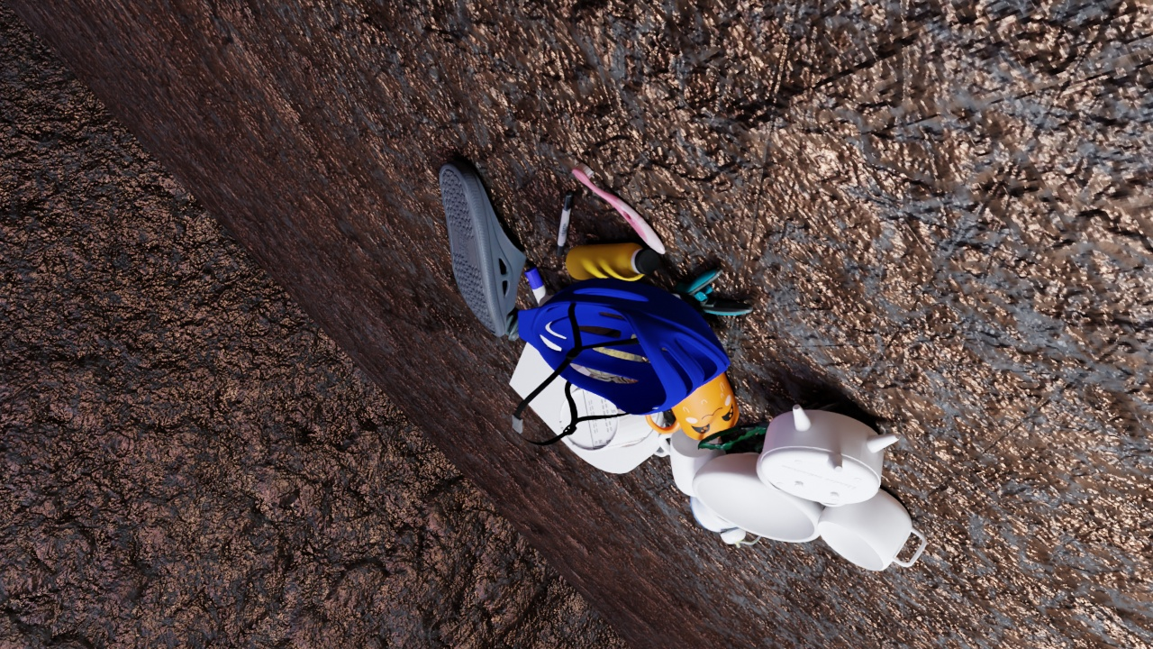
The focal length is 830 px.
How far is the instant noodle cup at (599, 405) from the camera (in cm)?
114.1
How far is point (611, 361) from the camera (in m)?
0.838
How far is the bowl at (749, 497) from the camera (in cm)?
110.4
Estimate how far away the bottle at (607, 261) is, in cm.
96.8
